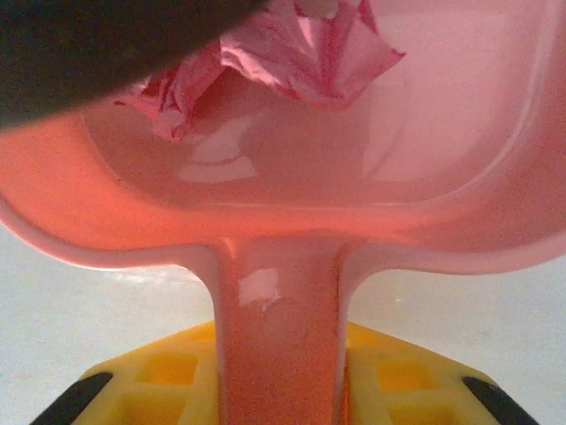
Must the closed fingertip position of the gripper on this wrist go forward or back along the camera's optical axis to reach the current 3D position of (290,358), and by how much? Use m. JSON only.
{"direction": "back", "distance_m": 0.023}

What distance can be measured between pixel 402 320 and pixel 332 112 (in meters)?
0.064

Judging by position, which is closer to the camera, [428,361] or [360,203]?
[428,361]

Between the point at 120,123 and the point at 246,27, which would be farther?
the point at 120,123

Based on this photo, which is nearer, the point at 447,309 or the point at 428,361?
the point at 428,361

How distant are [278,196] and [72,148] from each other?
0.057m

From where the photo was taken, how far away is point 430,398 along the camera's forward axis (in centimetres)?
5.8

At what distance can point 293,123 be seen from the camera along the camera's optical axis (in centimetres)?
9.5

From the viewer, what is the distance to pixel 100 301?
11.1 centimetres

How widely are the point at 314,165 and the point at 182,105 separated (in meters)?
0.038

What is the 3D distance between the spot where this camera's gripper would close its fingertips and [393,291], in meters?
0.034

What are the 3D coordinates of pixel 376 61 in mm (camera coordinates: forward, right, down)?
(80, 22, -35)

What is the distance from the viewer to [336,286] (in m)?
0.070

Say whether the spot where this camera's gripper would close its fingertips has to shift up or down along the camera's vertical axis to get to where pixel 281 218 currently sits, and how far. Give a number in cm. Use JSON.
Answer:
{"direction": "up", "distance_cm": 3.2}

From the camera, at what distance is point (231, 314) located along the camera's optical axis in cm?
7.0

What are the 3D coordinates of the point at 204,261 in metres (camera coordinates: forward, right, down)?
(0.067, -0.015, 0.010)

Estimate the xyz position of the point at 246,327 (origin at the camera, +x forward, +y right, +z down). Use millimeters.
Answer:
(70, -7, 23)

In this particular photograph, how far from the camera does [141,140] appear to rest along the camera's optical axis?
3.80 inches

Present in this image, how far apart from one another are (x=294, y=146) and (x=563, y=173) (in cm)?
6.3

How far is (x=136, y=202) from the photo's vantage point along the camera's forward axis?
98 mm

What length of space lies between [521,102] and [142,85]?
0.316ft

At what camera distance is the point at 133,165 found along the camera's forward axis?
98mm

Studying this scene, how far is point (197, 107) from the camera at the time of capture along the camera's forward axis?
9.4 cm

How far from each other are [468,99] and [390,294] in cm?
5.8

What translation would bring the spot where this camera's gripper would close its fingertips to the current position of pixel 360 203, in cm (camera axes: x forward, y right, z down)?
(0.5, 2.1, -3.6)
